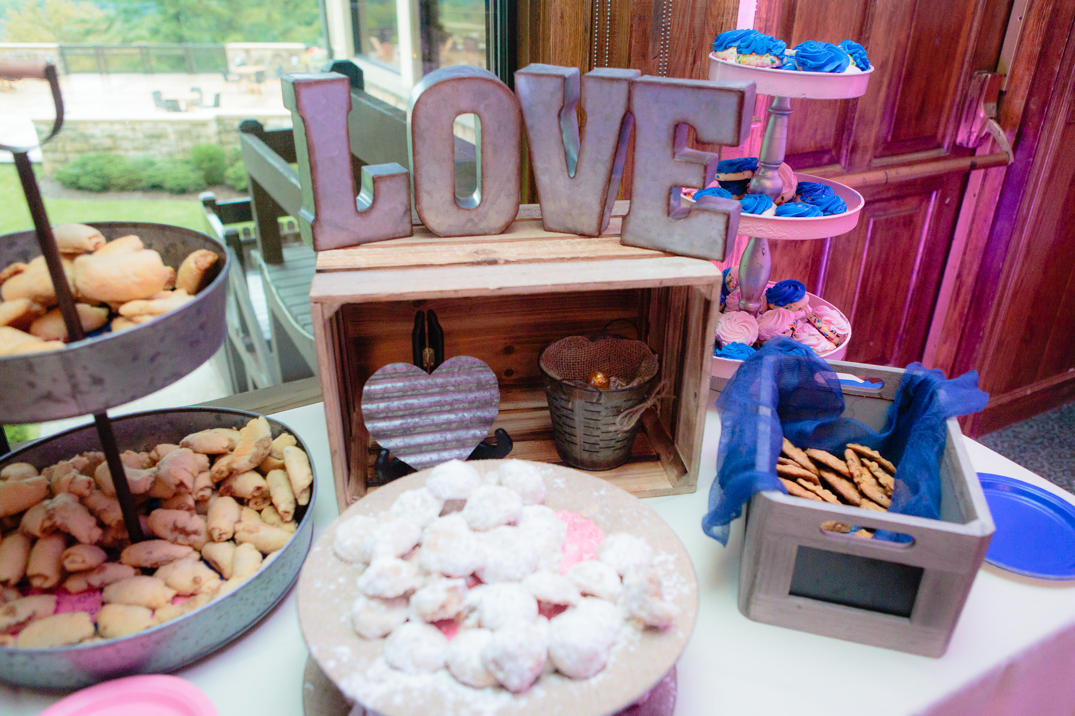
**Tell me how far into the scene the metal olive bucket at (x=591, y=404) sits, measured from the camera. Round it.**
97 centimetres

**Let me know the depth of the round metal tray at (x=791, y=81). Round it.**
110 centimetres

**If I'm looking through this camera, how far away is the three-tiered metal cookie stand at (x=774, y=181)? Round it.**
119 centimetres

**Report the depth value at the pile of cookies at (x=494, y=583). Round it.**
73 centimetres

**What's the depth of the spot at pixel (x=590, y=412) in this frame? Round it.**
98 centimetres

